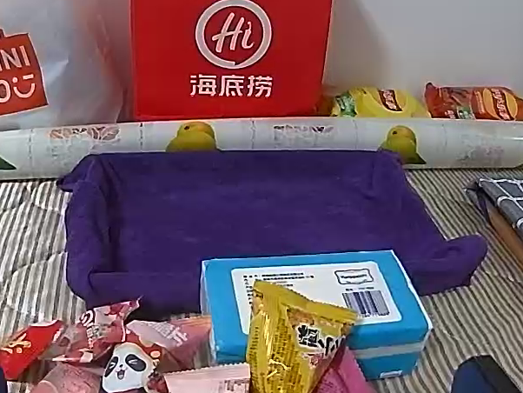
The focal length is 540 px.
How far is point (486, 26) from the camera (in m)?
0.74
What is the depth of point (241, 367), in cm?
31.8
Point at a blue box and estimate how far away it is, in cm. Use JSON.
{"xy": [402, 315], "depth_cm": 36.1}
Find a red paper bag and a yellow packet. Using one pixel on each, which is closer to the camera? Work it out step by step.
Red paper bag: pixel (233, 20), depth ≈ 56.3 cm
Yellow packet: pixel (294, 349), depth ≈ 30.2 cm
Depths: 30.2 < 56.3
Answer: yellow packet
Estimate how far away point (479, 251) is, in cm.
45.6
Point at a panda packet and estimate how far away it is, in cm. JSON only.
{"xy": [122, 374], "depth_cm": 32.5}
